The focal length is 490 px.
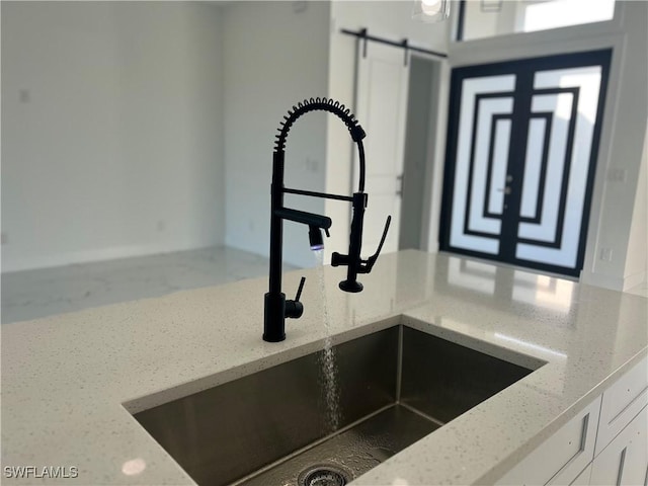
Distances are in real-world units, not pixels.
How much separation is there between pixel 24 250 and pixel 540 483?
5.35 metres

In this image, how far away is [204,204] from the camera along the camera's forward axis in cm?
627

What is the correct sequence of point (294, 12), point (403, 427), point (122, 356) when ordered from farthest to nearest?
point (294, 12) → point (403, 427) → point (122, 356)

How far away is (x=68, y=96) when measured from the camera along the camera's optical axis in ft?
16.5

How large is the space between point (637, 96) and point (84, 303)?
17.1 feet

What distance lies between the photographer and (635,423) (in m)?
1.25

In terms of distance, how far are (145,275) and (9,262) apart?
52.8 inches

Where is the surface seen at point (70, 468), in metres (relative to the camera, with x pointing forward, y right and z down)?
(0.67, -0.35, 0.31)

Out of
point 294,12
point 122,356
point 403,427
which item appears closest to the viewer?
point 122,356

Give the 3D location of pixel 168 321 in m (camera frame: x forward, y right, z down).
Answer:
(1.22, -0.39, 0.20)

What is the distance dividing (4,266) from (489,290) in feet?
16.2

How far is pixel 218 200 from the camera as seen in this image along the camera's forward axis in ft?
21.0

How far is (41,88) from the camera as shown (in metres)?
4.85

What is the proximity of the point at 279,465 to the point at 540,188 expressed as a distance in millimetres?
5038

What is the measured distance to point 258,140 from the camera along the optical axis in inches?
226

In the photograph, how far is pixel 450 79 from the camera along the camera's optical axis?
5.97m

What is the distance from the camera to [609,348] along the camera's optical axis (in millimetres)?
1138

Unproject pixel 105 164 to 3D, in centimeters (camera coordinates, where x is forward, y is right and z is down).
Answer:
(540, -240, -86)

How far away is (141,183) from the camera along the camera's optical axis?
5.70 metres

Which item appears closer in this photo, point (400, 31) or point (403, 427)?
point (403, 427)

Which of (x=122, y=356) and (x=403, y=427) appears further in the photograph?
(x=403, y=427)

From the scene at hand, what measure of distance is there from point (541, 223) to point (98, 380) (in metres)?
5.30

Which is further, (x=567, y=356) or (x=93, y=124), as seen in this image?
(x=93, y=124)
